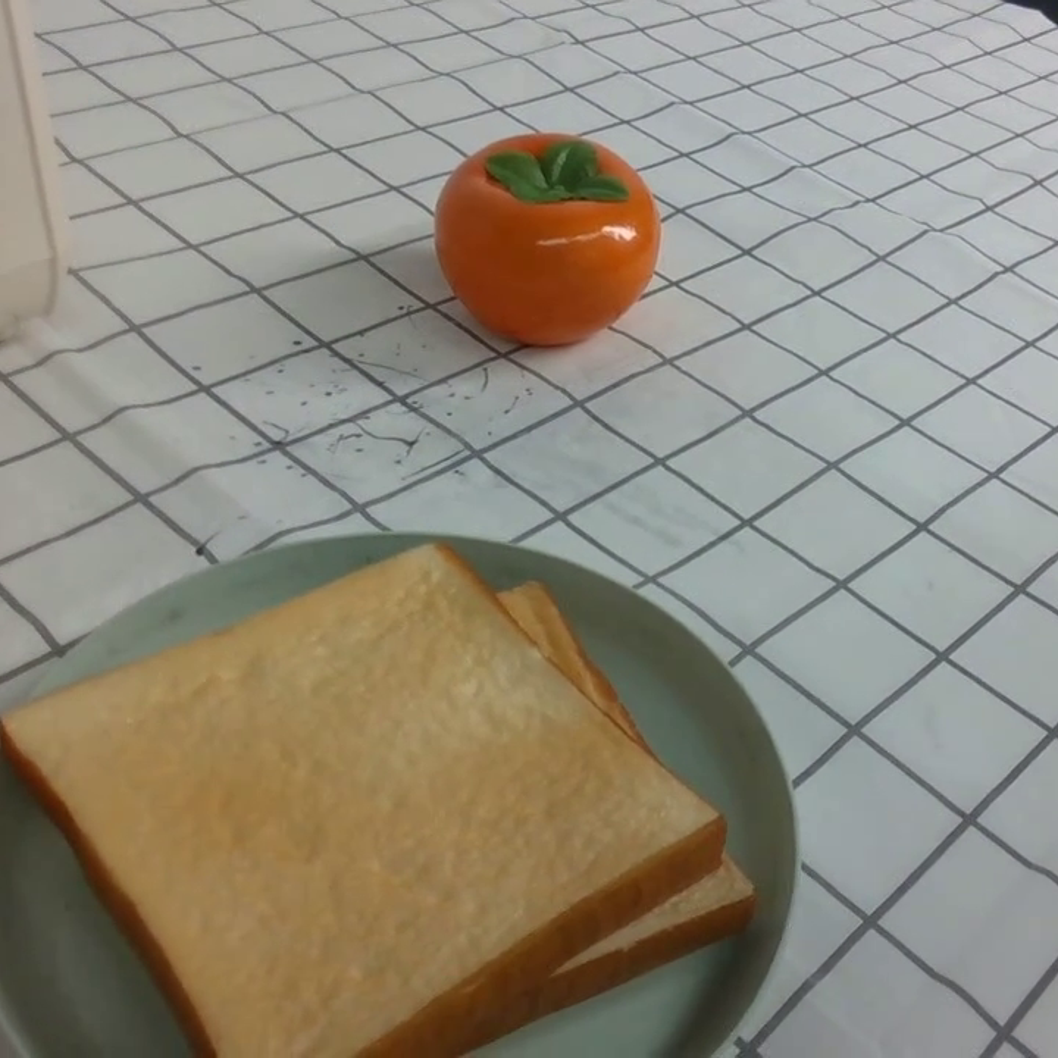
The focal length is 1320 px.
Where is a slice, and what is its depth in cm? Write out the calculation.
Location: (365, 817)
Endpoints: (135, 947), (559, 673)
Apparent size = √((559 − 135)² + (947 − 673)²) = 505 px
Physical size ≈ 10.8 cm
Distance = focal length × physical size / apparent size = 1320 × 10.8 / 505 = 28.2 cm
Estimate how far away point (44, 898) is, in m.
0.283
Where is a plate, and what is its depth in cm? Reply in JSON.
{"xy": [71, 994], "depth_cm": 27.2}
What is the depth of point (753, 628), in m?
0.424
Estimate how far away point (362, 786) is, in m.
0.284
